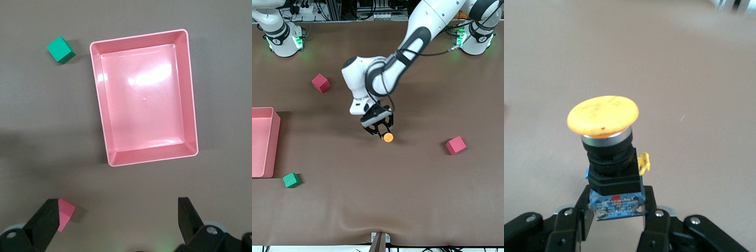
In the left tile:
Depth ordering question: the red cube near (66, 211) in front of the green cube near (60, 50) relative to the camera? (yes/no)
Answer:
no
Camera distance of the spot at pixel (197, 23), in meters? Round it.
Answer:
I'd say 0.57 meters.
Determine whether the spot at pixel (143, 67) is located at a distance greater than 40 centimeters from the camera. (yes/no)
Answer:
yes
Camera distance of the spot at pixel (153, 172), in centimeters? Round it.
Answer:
64 centimeters or so.
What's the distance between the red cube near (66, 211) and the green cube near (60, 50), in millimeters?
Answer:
Best guess: 484 millimeters.
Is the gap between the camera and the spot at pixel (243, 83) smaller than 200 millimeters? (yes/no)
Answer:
no
